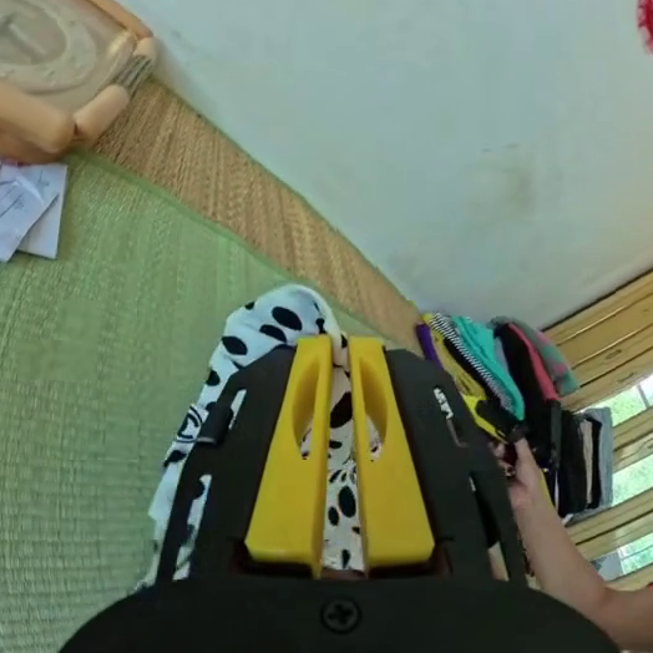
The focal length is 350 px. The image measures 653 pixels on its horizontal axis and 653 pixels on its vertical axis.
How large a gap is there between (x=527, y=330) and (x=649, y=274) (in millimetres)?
958

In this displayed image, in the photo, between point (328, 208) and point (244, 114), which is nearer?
point (244, 114)

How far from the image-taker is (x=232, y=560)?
0.190 ft

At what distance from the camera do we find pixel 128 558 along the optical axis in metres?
0.189

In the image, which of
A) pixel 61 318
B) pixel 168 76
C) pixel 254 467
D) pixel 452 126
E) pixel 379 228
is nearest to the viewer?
pixel 254 467

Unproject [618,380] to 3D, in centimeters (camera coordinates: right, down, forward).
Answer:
(150.7, 25.6, 141.2)

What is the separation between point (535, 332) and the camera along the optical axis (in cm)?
140.7

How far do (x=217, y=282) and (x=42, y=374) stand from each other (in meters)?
0.241

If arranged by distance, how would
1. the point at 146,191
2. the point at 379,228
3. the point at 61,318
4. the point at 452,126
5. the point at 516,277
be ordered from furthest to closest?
the point at 516,277 > the point at 379,228 > the point at 452,126 > the point at 146,191 > the point at 61,318

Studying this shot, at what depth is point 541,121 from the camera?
661 mm

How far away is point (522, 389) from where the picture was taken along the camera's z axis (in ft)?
4.469

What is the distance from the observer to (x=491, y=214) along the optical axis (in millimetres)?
933

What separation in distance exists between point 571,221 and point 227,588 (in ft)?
4.406

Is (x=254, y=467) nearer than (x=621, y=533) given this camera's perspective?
Yes

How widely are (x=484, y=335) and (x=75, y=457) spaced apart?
3.564 ft

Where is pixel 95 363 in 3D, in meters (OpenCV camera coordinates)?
(-0.184, 0.027, 0.243)

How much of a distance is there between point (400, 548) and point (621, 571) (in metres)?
2.158

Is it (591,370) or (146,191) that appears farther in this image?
(591,370)

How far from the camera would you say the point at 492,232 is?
1.002 metres

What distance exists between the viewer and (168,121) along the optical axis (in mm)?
477

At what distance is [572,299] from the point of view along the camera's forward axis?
1.545m

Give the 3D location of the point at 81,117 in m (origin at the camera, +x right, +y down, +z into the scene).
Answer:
(-0.223, -0.193, 0.242)

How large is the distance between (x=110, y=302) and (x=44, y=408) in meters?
0.116
